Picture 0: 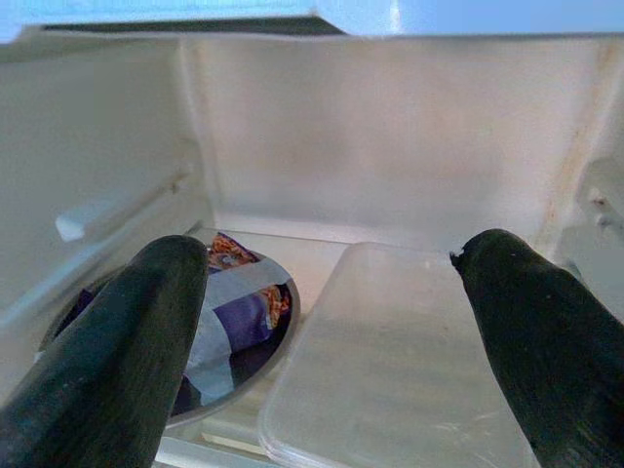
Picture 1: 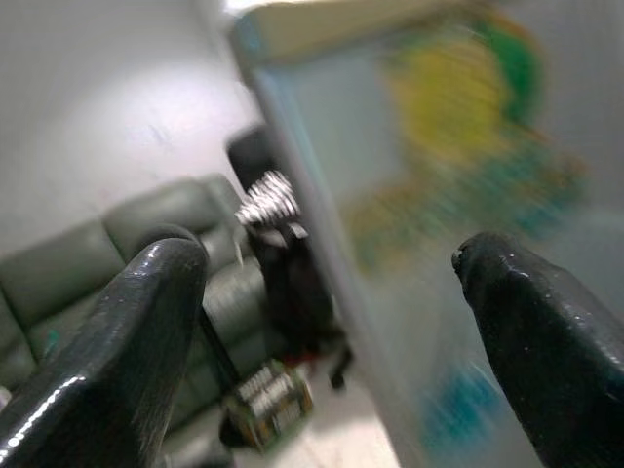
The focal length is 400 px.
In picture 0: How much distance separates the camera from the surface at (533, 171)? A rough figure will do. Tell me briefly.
It's roughly 30 centimetres from the lens.
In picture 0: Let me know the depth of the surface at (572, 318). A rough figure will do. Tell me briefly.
7 centimetres or so.
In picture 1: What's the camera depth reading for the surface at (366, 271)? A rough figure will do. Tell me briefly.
Looks like 28 centimetres.
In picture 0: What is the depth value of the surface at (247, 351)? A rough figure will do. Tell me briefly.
23 centimetres, roughly.
